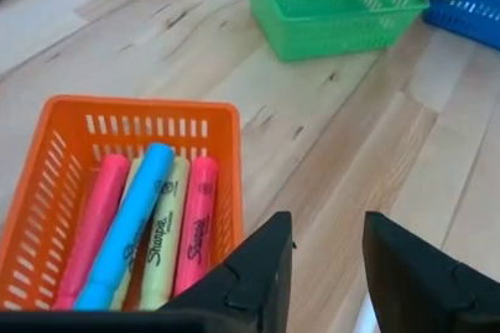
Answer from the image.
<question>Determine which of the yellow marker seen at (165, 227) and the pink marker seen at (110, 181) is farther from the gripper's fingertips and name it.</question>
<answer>pink marker</answer>
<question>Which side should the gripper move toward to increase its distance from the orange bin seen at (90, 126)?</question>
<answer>right</answer>
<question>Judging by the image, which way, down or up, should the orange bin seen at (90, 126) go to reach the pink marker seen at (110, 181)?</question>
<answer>down</answer>
